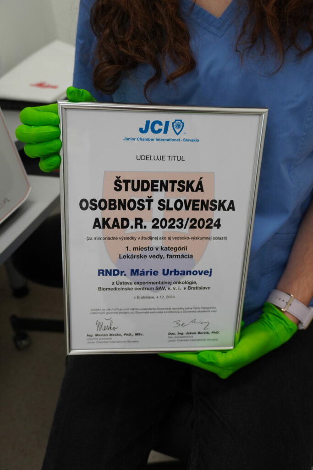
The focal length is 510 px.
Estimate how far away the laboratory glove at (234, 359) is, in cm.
66.6
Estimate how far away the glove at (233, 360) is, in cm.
66.6
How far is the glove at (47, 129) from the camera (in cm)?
57.4
